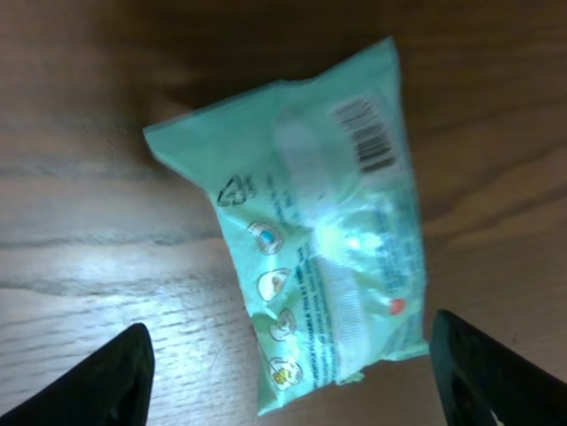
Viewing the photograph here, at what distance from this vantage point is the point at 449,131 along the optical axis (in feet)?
0.519

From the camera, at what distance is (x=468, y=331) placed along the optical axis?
0.079 metres

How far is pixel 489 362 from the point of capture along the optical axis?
0.227 ft

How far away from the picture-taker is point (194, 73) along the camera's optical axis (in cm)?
12.6

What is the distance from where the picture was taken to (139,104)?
0.124 m

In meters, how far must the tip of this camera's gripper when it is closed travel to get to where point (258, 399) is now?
0.096

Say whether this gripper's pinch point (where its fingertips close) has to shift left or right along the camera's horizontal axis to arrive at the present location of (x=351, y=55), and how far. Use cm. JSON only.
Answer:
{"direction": "right", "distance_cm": 2.5}

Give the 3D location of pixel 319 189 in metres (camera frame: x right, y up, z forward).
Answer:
(0.011, 0.007, 0.120)

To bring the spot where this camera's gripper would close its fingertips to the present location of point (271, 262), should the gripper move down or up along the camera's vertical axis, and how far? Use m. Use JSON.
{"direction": "up", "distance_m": 0.019}

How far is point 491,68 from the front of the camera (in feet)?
0.505

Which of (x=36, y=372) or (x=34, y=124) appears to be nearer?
(x=34, y=124)

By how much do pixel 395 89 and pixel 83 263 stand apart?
0.420 feet

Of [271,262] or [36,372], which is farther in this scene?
[36,372]

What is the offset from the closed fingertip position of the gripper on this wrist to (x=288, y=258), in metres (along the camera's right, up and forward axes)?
(0.002, 0.020, 0.030)

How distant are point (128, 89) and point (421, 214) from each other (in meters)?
0.126

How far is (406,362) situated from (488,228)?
0.078m

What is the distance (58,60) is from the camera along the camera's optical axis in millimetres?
115

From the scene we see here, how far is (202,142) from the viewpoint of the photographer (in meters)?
0.116

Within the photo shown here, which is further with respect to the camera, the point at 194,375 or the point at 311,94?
the point at 194,375

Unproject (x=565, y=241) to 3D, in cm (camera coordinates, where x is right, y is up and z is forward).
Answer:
(14.6, -1.5, 19.8)

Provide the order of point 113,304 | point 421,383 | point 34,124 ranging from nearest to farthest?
point 34,124 < point 113,304 < point 421,383

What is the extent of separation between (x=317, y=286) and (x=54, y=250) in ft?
0.301

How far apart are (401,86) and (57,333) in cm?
15.9

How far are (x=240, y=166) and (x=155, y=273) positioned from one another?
5.9 centimetres

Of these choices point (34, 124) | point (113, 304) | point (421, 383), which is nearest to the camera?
point (34, 124)

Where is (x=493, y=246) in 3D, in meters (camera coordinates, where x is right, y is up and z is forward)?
(0.102, -0.016, 0.185)

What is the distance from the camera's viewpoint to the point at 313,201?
0.394 ft
